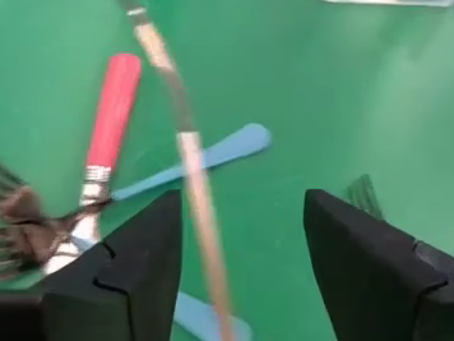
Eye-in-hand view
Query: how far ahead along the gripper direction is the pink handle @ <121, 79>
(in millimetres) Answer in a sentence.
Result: Depth-wise, along the approach, the pink handle @ <121, 79> lies in front of the fingers by 163mm.
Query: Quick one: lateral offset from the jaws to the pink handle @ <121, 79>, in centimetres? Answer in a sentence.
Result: For the fingers to line up with the pink handle @ <121, 79>, the hand should shift 6.5cm left.
